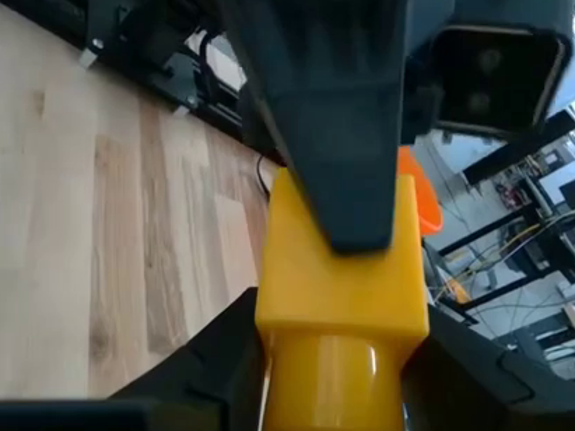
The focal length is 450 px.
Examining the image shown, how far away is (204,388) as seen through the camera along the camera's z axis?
6.1 cm

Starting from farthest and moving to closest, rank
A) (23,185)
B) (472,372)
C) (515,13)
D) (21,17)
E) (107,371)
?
1. (21,17)
2. (23,185)
3. (107,371)
4. (515,13)
5. (472,372)

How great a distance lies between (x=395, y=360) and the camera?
0.267 ft

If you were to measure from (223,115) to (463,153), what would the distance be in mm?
4635

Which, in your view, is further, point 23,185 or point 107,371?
point 23,185

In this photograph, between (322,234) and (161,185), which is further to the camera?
(161,185)

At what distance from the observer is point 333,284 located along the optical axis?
8.3 centimetres

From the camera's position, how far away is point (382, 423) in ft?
0.249

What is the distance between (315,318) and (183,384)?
0.026 metres

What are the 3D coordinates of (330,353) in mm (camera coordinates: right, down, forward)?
(8, 24, 78)

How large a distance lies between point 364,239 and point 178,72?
0.464 m

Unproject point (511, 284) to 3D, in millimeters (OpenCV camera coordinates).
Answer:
(1662, 516, 3357)

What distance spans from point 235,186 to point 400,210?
0.433m

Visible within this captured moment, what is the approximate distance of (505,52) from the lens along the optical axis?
0.534ft

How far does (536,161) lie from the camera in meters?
4.279

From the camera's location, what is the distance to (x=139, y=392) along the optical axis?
0.060 meters

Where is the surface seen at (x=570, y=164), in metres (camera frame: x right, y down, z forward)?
(2.448, -0.441, 3.943)

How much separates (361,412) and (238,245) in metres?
0.392

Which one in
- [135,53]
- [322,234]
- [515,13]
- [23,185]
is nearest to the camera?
[322,234]

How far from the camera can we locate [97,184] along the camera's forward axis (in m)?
0.361

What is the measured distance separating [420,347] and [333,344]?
0.68 inches

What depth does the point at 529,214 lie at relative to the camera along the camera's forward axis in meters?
3.327

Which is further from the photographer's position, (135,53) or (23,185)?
(135,53)
